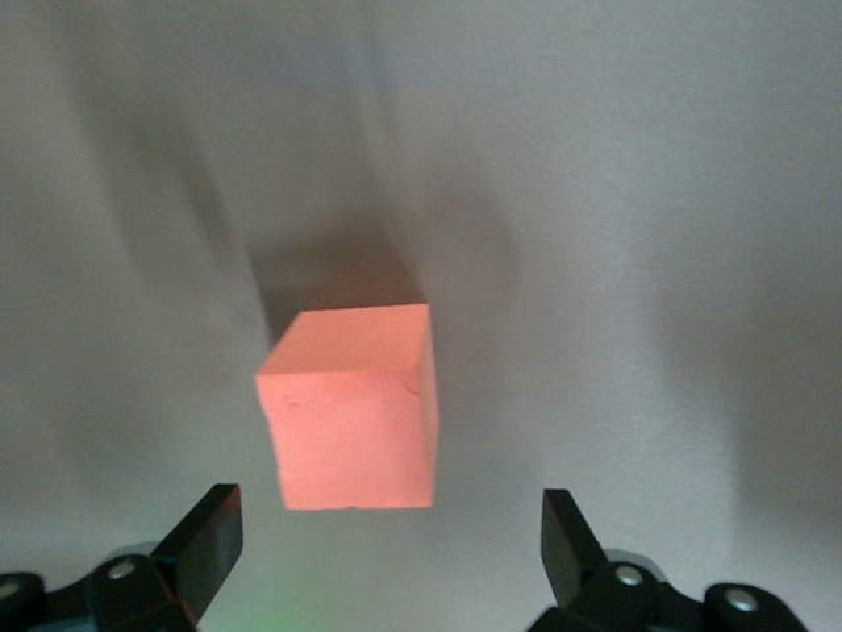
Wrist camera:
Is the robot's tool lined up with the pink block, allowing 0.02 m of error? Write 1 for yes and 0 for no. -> 0
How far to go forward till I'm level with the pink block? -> 0.016 m.
